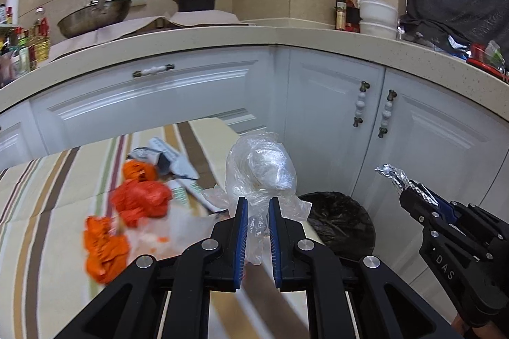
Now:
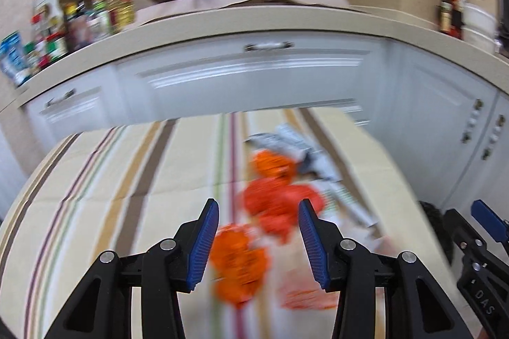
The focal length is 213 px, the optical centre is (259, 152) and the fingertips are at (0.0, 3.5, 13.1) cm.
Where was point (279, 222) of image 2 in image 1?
[133, 214]
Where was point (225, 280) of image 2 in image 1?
[90, 258]
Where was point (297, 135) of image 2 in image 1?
[162, 145]
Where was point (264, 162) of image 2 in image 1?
[128, 169]
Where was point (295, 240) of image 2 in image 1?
[146, 228]
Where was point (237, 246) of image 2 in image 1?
[96, 231]
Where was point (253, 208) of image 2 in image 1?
[118, 206]
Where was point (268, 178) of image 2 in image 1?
[127, 180]
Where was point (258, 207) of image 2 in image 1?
[120, 204]
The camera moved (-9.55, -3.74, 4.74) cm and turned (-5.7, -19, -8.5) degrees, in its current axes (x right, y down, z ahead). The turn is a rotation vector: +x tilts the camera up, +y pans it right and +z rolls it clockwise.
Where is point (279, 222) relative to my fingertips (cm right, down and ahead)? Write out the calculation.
In image 1: (133, 214)
Lens distortion: too large to triangulate
Depth by eye ≈ 20.1 cm
Right of the camera ≈ 1.9 cm
Down from the camera ≈ 6.8 cm
Offset = (right, down, depth) − fingertips = (1.9, 6.8, 20.1) − (0.0, 3.5, 13.1) = (1.9, 3.3, 7.0) cm
Would closing now pinch that exact spot? no
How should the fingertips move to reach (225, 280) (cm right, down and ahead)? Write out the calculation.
In image 1: (90, 258)
Lens distortion: too large to triangulate
Depth by eye ≈ 14.6 cm
Right of the camera ≈ -2.7 cm
Down from the camera ≈ 10.2 cm
Offset = (right, down, depth) − fingertips = (-2.7, 10.2, 14.6) − (0.0, 3.5, 13.1) = (-2.7, 6.7, 1.5) cm
Would closing now pinch that exact spot? no
